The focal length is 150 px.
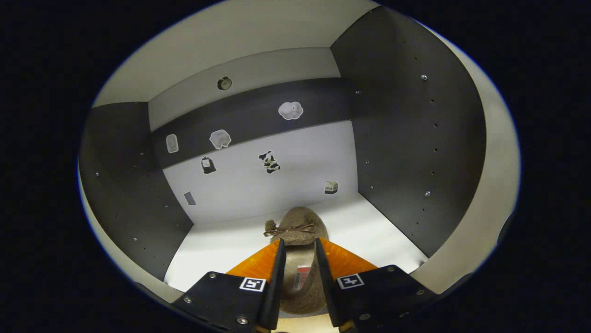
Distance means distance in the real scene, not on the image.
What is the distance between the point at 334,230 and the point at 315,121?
0.270 m

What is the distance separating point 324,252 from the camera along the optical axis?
108 mm

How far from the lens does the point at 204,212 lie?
1.165 ft

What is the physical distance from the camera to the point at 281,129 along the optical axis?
314 millimetres

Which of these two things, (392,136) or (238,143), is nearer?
(392,136)

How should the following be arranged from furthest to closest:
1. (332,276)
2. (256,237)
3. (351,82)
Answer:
(256,237), (351,82), (332,276)

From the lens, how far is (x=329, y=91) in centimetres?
29.4

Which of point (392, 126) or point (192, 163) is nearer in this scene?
point (392, 126)

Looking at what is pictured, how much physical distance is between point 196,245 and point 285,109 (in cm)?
44.3

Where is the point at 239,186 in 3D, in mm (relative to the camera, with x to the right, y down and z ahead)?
(-138, 55, 344)

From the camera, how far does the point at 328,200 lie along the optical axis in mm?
388

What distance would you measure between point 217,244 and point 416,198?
0.418 m

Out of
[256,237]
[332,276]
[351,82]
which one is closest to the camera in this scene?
[332,276]

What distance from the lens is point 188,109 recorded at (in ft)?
0.868

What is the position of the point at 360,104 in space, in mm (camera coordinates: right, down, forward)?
(128, -139, 249)

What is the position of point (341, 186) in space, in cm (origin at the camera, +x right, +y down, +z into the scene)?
(12.2, 6.0, 37.8)

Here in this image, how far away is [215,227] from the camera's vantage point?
0.349 m

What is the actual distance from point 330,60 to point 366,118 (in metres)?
0.190

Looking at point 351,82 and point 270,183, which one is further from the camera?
point 270,183

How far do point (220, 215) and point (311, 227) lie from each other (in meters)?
0.292

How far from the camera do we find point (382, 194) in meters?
0.259

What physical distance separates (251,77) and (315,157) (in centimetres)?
26.1

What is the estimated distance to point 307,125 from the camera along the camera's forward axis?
0.317m
